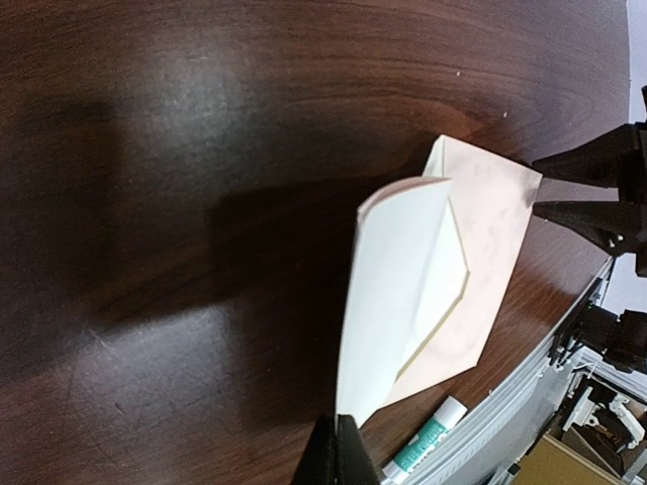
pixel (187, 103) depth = 8.9 cm
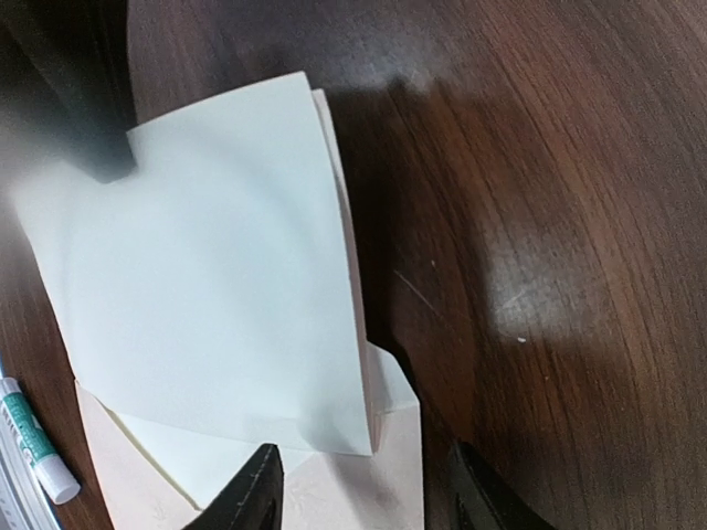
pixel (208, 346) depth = 11.7 cm
